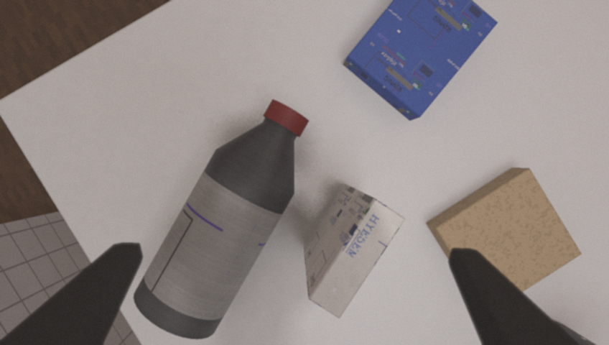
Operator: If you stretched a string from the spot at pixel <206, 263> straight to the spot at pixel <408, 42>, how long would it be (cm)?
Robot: 20
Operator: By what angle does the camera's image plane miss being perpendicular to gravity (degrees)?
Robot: 2
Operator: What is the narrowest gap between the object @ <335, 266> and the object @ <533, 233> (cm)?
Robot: 5
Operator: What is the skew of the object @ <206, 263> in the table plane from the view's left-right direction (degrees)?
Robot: 60
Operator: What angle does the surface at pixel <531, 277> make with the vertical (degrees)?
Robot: 90
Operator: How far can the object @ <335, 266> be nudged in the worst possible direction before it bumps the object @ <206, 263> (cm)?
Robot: 3
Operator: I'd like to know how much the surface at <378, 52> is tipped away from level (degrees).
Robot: 0
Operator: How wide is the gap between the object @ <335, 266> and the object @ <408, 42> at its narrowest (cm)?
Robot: 7
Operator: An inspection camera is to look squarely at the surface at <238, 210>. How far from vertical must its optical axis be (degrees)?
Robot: 10
